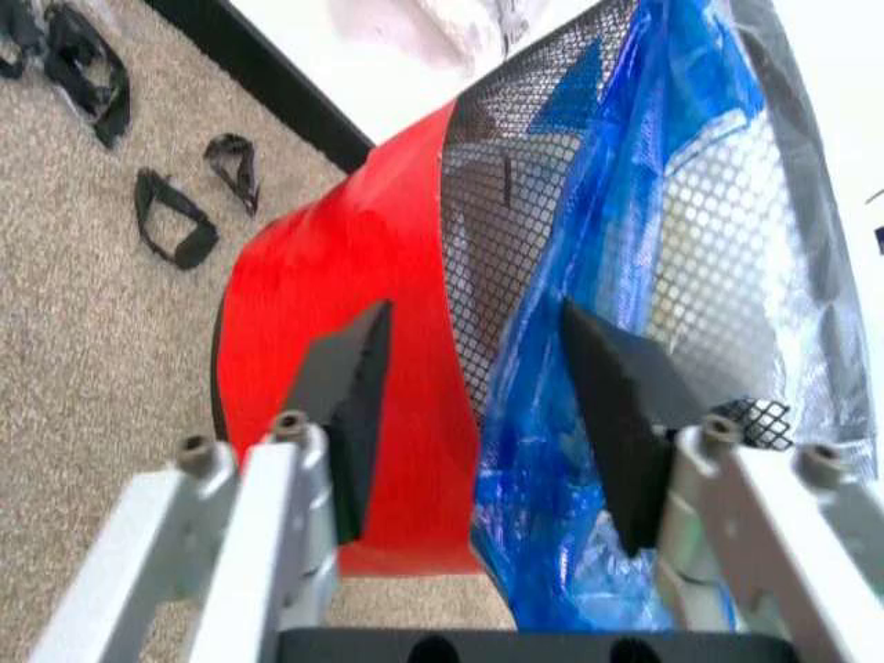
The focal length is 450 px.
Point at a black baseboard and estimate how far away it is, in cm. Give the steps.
Pixel: (299, 93)
Opposite edges: (247, 88), (278, 52)
Size in pixels = √((278 − 247)² + (88 − 52)²) = 48 px
True size ≈ 4.5 cm
Distance from the camera = focal length × true size / size in pixels = 450 × 4.5 / 48 = 42.2 cm
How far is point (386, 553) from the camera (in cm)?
21.2
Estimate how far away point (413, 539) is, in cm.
19.9
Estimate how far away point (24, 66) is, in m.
0.299
